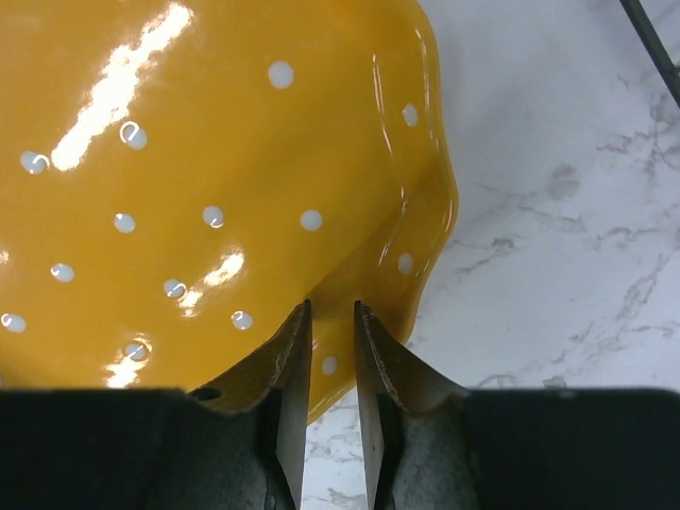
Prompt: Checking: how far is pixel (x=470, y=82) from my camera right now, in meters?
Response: about 0.136 m

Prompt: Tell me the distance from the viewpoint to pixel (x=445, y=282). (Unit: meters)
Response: about 0.165 m

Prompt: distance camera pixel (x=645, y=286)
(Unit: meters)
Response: about 0.174 m

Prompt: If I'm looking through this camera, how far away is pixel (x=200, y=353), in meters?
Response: about 0.156 m

